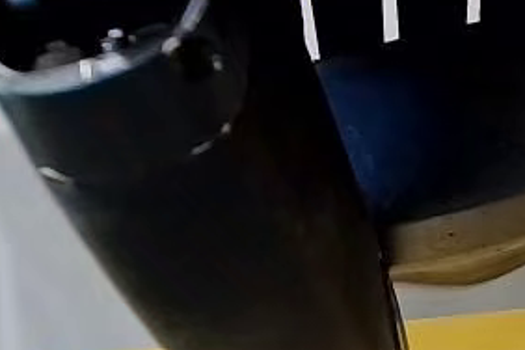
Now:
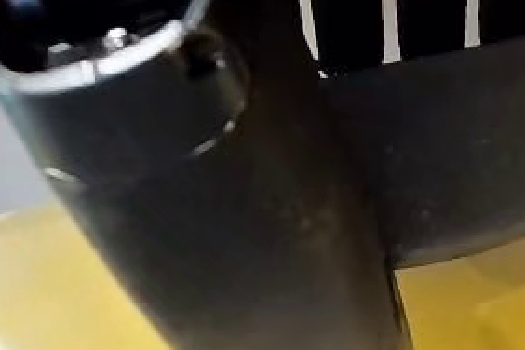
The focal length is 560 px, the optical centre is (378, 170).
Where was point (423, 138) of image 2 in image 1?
moved
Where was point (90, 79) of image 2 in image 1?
on the gripper
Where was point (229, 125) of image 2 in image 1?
on the gripper
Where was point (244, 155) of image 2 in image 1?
on the gripper
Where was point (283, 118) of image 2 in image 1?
on the gripper
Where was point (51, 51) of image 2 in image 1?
on the gripper
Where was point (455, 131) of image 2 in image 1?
moved
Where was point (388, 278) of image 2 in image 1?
on the gripper
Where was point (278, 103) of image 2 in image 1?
on the gripper
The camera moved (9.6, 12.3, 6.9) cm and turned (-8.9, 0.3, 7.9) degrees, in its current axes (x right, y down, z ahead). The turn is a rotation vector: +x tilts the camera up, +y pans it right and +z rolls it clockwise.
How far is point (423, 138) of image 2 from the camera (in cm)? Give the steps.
Same point in image 1: it moved, so can't triangulate
Depth by eye ≈ 7.4 cm
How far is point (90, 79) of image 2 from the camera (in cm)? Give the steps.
Same point in image 1: it moves with the camera, so can't triangulate
Depth by eye ≈ 5.5 cm
